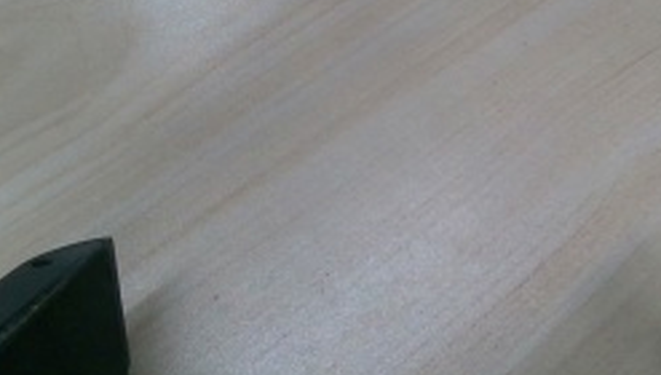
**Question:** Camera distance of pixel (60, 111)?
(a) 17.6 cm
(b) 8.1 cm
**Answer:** (a)

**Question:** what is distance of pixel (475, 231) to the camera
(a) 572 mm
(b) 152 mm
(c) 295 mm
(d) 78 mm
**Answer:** (b)

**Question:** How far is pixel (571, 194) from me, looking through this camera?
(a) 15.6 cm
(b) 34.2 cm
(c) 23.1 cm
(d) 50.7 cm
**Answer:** (a)

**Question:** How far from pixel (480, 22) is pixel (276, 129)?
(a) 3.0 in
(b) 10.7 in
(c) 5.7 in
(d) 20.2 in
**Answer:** (a)

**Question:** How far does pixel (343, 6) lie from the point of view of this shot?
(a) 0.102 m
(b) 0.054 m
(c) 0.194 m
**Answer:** (c)

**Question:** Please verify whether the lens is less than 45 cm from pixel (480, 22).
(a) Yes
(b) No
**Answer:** (a)

